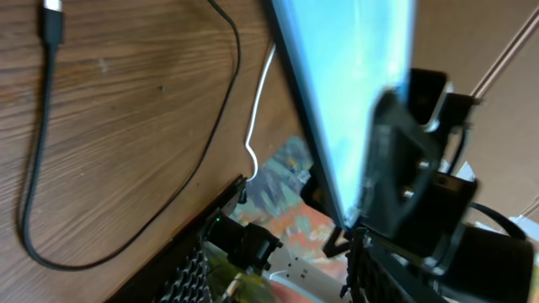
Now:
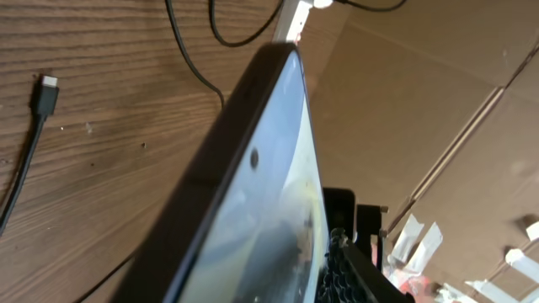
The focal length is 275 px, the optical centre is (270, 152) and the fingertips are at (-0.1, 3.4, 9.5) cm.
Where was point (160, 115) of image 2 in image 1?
[174, 54]
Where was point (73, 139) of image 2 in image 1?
[89, 77]
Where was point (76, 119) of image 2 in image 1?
[88, 54]
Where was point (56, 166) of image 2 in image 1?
[76, 107]
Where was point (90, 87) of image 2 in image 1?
[97, 16]
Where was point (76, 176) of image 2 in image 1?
[99, 119]
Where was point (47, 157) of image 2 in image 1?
[66, 97]
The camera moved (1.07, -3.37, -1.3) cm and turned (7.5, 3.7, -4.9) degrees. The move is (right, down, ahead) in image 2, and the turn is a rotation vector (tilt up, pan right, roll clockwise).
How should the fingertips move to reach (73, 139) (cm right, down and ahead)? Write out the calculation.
Match in image 1: (89, 77)
Lens distortion: small
Without the rotation = (89, 77) rotated by (-7.5, -3.7, 4.9) degrees = (74, 96)
Shift in y = 96 - 139 = -43 px
Pixels from centre = 96 - 152 = -56 px
Depth = (focal length · move down - pixels from centre · move ahead) / shift = (275 · (-3.37) - (-56) · (-1.3)) / (-43) = (-926.75 - 72.8) / (-43) = -999.55 / (-43) = 23.2 cm
Right of the camera ≈ -16.8 cm
Down from the camera ≈ -1.1 cm
Offset = (right, down, depth) - fingertips = (-16.8, -1.1, 23.2) - (-0.1, 3.4, 9.5) = (-16.7, -4.5, 13.7) cm
Between the fingers? no
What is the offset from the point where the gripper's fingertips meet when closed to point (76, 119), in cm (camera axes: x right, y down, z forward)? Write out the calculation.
Match in image 1: (88, 54)
Lens distortion: small
Without the rotation = (88, 54) rotated by (-7.5, -3.7, 4.9) degrees = (77, 74)
Shift in y = 74 - 119 = -45 px
Pixels from centre = 74 - 152 = -78 px
Depth = (focal length · move down - pixels from centre · move ahead) / shift = (275 · (-3.37) - (-78) · (-1.3)) / (-45) = (-926.75 - 101.4) / (-45) = -1028.15 / (-45) = 22.8 cm
Right of the camera ≈ -16.3 cm
Down from the camera ≈ -2.7 cm
Offset = (right, down, depth) - fingertips = (-16.3, -2.7, 22.8) - (-0.1, 3.4, 9.5) = (-16.2, -6.1, 13.3) cm
Between the fingers? no
